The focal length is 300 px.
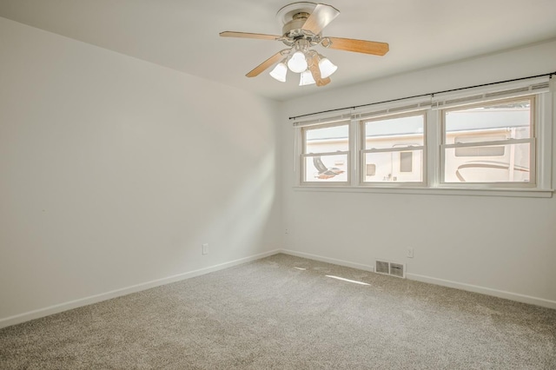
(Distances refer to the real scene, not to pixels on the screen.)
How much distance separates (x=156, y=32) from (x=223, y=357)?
2.54 m

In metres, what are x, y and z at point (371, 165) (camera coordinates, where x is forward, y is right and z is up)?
(3.84, 1.21, 0.25)

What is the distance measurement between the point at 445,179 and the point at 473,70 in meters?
1.14

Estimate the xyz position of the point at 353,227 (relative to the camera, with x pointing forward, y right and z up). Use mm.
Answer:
(3908, 992, -556)

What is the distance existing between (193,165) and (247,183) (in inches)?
34.7

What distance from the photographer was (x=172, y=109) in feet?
10.9

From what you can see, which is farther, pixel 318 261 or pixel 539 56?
pixel 318 261

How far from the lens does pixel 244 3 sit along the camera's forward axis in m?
2.04

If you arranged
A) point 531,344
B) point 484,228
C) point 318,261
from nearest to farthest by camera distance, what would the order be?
1. point 531,344
2. point 484,228
3. point 318,261

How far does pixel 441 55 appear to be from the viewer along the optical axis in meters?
2.93

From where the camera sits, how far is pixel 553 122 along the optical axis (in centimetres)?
262

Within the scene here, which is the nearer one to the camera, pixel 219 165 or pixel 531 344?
pixel 531 344

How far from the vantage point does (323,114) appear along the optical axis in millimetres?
4145

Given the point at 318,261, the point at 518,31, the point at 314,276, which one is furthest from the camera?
the point at 318,261

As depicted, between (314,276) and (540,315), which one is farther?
(314,276)

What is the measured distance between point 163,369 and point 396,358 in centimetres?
145

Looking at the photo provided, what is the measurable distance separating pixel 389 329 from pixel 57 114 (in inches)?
128

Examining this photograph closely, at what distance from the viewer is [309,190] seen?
14.3ft

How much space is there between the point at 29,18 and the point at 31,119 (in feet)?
2.52

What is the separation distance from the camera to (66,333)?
2184mm

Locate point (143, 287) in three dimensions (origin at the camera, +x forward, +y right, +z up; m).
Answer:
(3.08, -1.40, -1.06)

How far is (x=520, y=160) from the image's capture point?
9.34 feet

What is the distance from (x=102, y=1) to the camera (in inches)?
81.0
